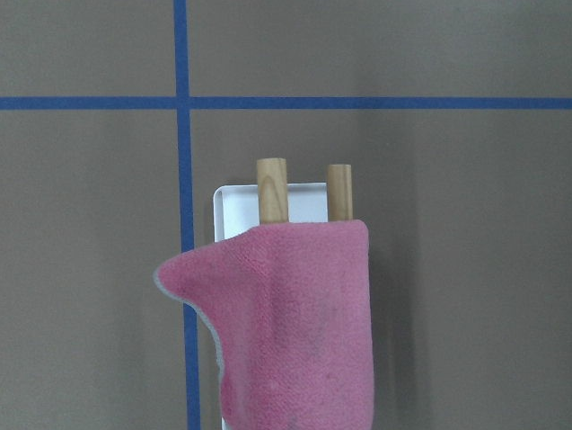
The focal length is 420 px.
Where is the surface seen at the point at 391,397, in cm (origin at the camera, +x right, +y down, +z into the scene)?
(8.7, 15.1, 34.5)

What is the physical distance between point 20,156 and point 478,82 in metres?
0.379

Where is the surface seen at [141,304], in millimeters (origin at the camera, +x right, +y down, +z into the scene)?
(-113, 70, 326)

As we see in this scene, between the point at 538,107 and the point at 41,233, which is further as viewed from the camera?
the point at 538,107

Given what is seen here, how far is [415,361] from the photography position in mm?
348

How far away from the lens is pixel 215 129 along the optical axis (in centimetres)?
33.6

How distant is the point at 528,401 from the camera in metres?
0.358

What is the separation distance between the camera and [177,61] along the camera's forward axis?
1.098 feet

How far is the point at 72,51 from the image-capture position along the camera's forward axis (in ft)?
1.069

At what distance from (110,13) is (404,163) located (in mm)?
265

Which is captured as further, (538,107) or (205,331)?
(538,107)

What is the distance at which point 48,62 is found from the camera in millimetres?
324

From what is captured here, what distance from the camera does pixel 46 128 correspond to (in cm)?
32.2

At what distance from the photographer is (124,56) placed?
33.0 centimetres

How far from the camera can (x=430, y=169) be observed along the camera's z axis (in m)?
0.355

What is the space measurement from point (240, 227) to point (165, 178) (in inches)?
2.76

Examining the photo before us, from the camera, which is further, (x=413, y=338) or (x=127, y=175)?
(x=413, y=338)

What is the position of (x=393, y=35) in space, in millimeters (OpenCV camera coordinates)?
(92, -152, 355)

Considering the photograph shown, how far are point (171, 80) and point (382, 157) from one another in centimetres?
18.2

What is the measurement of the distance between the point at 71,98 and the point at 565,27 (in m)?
0.428

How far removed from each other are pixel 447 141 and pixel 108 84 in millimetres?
282
